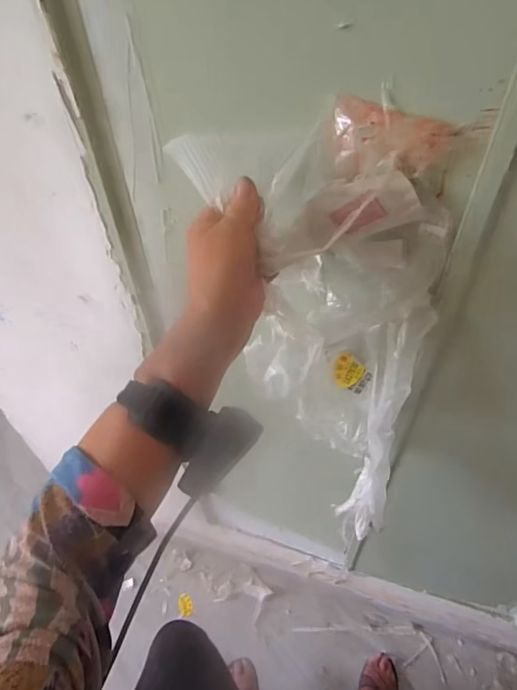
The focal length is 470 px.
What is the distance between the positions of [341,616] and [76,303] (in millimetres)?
1096

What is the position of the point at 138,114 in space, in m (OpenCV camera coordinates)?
(-0.107, -0.206, 0.423)

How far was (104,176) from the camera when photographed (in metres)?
0.489

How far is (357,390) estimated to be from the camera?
1.910ft

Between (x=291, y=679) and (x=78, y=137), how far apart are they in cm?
127.7

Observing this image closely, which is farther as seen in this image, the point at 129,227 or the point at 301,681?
the point at 301,681

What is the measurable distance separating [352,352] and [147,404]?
0.944ft

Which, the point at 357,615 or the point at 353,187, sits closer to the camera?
the point at 353,187

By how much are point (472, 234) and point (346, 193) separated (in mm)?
111

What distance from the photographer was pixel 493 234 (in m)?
0.388

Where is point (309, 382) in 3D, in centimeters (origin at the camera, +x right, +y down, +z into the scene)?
(6.1, 4.4, 56.1)

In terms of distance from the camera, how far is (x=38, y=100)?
17.50 inches

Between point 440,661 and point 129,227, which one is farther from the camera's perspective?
point 440,661

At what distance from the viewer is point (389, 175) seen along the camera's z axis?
362 mm

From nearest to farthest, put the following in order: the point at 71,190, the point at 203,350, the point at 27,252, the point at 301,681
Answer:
the point at 203,350, the point at 71,190, the point at 27,252, the point at 301,681

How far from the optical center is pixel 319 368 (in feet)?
1.788

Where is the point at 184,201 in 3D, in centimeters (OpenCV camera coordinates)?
(-7.5, -14.5, 48.0)

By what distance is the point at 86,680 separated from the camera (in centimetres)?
26.5

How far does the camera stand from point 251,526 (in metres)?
1.122

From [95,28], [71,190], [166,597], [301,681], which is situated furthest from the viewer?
[166,597]

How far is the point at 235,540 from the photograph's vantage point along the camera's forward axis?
1203 millimetres

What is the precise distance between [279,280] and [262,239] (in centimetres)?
10.3

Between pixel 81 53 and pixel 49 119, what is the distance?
79mm
